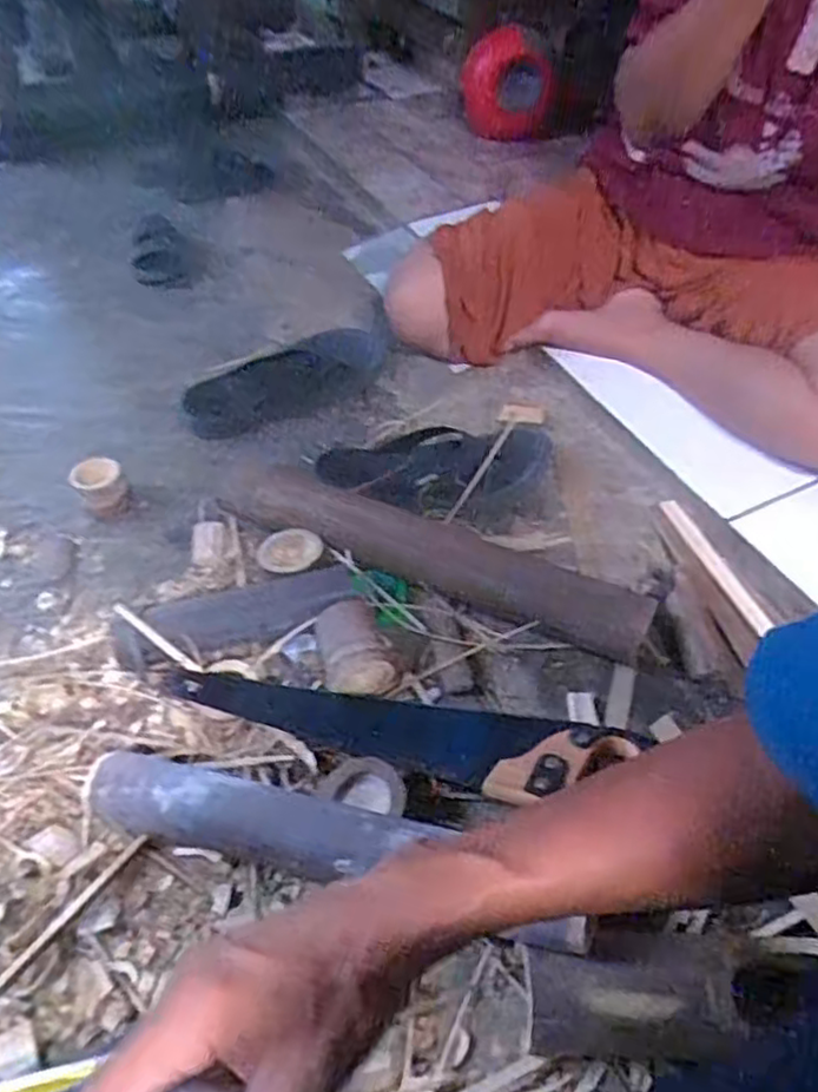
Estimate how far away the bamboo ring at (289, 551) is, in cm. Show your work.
Opposite edges: (256, 561), (324, 544)
Real size ≈ 7.6 cm
Size in the image = sqrt((324 - 256)^2 + (561 - 544)^2) = 70 px
Focal length ≈ 780 px
Depth = focal length * real size / size in the image = 780 * 7.6 / 70 = 84.7 cm
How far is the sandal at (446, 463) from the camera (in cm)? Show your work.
Opposite edges: (316, 474), (551, 451)
Real size ≈ 28.3 cm
Size in the image = sqrt((551 - 316)^2 + (474 - 451)^2) = 236 px
Depth = focal length * real size / size in the image = 780 * 28.3 / 236 = 93.5 cm
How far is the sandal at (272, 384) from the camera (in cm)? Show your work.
Opposite edges: (188, 422), (387, 346)
Real size ≈ 28.0 cm
Size in the image = sqrt((387 - 188)^2 + (422 - 346)^2) = 213 px
Depth = focal length * real size / size in the image = 780 * 28.0 / 213 = 102.5 cm
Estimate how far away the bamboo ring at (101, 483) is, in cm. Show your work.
Opposite edges: (68, 482), (128, 483)
Real size ≈ 7.0 cm
Size in the image = sqrt((128 - 68)^2 + (483 - 482)^2) = 60 px
Depth = focal length * real size / size in the image = 780 * 7.0 / 60 = 91.0 cm
